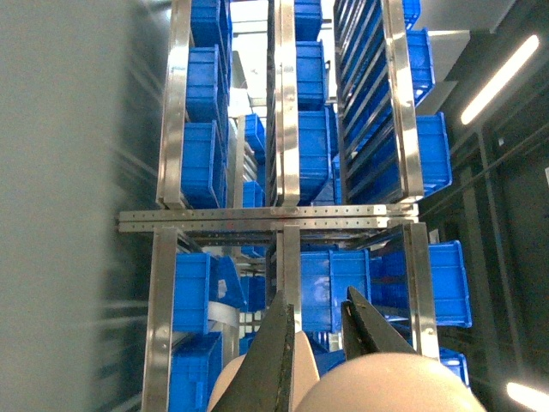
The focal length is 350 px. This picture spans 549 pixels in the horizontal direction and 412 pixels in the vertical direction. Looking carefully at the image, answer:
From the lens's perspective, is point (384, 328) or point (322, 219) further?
point (322, 219)

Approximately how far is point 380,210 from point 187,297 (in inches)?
38.42

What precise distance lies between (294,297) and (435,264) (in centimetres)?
62.9

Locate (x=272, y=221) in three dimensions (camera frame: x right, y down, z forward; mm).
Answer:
(-52, 34, 1628)

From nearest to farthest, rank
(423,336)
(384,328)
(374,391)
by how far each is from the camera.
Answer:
(374,391), (384,328), (423,336)

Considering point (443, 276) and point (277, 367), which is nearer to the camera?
point (277, 367)

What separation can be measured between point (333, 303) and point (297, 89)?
3.406 feet

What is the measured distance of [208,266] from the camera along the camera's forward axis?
1589 millimetres

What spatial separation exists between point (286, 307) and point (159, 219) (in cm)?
167.6

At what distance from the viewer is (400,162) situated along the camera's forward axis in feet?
4.861

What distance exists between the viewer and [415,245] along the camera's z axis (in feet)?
4.850

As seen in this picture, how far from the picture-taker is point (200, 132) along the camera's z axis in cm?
167.1

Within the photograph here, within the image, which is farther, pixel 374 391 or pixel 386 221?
pixel 386 221

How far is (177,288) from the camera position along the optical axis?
1556 mm

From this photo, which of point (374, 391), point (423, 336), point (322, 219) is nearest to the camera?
point (374, 391)

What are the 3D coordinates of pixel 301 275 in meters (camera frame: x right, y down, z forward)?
(0.082, 0.281, 1.553)

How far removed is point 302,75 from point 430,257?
1.073 m

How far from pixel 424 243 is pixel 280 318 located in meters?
1.475

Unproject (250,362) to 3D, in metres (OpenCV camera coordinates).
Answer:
(-0.007, 0.031, 0.072)

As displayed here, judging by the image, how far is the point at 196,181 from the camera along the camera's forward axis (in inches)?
63.35

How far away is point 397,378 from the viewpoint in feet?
0.190

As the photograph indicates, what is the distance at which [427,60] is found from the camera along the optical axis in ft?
5.473

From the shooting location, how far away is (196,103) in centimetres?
170.1
